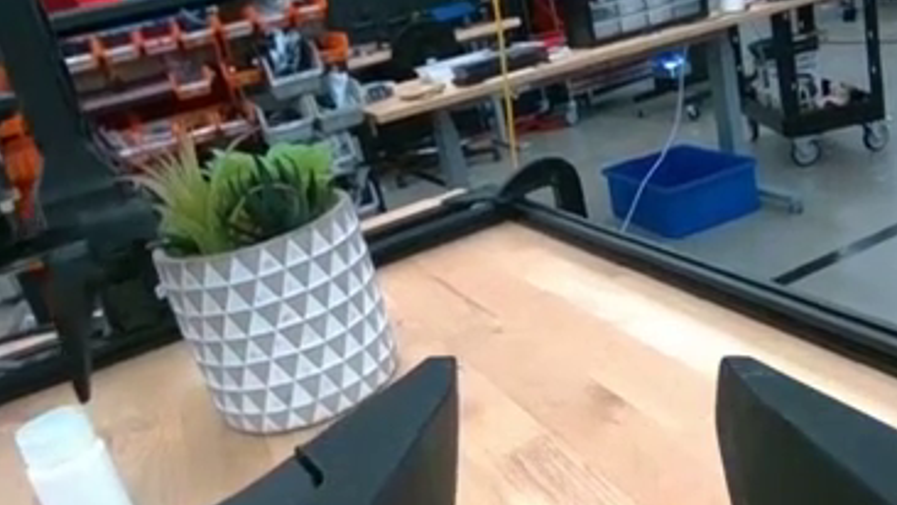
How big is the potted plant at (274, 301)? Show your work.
Actual size: about 17.8 cm
Edge pixels: (227, 150), (312, 422)
Apparent size = sqrt((312 - 227)^2 + (422 - 150)^2) = 285 px
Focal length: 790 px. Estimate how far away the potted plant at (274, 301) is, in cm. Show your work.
Depth = focal length * actual size / apparent size = 790 * 17.8 / 285 = 49.3 cm
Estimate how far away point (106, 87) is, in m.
2.018
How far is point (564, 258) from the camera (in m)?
0.674
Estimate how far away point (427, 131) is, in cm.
296.1
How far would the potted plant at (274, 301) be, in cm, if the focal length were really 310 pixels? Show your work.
Depth = focal length * actual size / apparent size = 310 * 17.8 / 285 = 19.4 cm
